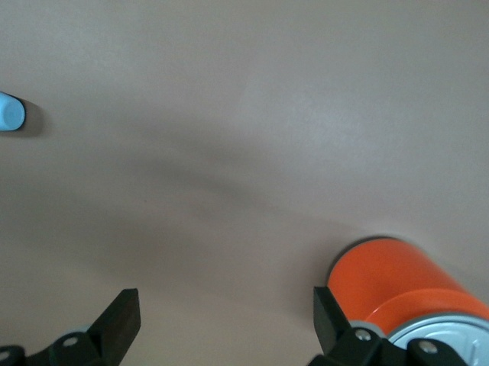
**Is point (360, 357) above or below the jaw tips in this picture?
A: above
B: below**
B

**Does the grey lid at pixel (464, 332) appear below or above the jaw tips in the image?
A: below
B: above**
A

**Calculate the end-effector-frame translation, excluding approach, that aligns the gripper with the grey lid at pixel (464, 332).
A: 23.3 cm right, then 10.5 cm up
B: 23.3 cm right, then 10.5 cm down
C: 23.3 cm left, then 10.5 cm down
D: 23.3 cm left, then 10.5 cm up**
B

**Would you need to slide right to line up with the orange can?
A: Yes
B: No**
A

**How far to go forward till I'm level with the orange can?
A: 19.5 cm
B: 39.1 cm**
A

